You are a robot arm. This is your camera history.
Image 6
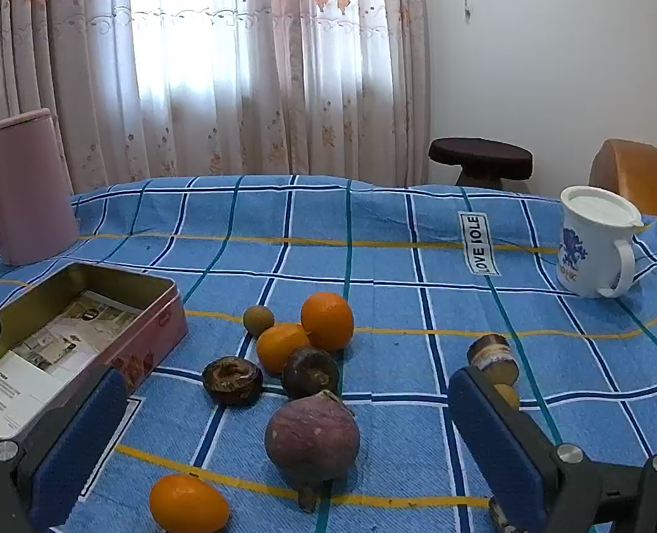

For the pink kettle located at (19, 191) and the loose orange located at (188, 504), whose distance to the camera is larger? the pink kettle
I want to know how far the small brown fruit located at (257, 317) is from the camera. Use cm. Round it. 31 cm
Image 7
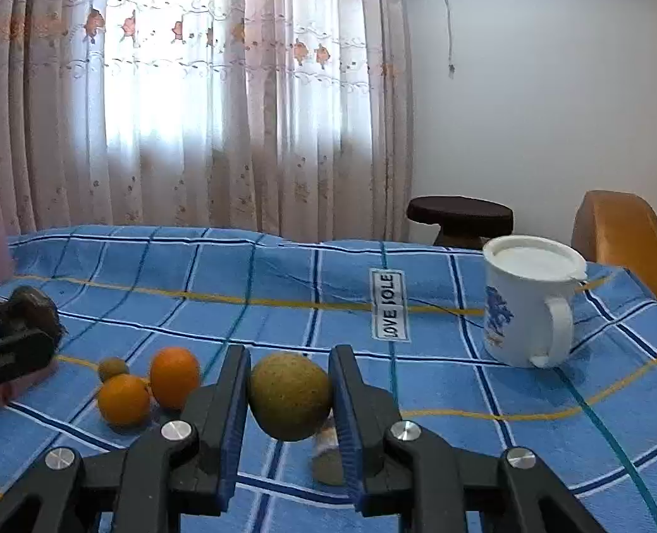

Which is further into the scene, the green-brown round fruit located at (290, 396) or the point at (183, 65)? the point at (183, 65)
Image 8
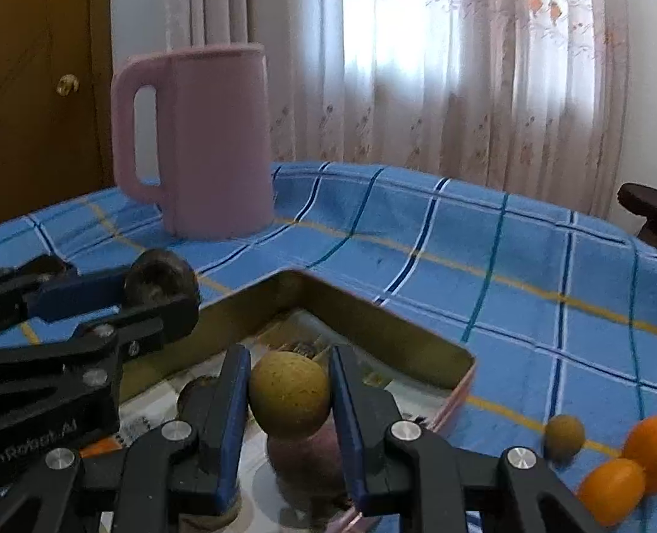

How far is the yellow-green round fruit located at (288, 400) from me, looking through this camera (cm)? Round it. 10 cm
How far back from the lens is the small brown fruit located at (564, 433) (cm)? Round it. 17 cm
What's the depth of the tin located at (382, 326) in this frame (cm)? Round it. 24 cm
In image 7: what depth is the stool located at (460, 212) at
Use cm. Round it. 193 cm
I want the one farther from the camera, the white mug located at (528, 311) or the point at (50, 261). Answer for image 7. the point at (50, 261)
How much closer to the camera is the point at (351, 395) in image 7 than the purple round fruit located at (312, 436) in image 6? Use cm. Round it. 9 cm
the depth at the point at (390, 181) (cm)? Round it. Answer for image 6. 227 cm
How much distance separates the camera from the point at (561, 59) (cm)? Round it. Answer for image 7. 176 cm
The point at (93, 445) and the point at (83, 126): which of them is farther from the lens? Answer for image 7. the point at (83, 126)
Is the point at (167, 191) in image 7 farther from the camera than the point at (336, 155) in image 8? yes
